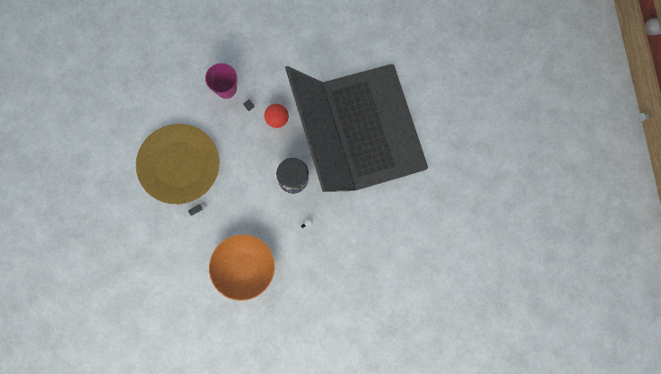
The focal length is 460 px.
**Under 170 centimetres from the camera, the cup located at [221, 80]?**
yes

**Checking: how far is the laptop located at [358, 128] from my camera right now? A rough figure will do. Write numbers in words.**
one hundred thirty-three centimetres

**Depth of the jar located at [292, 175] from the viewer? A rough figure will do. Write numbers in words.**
one hundred twenty-one centimetres

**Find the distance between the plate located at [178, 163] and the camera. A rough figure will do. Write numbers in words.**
one hundred twenty-nine centimetres

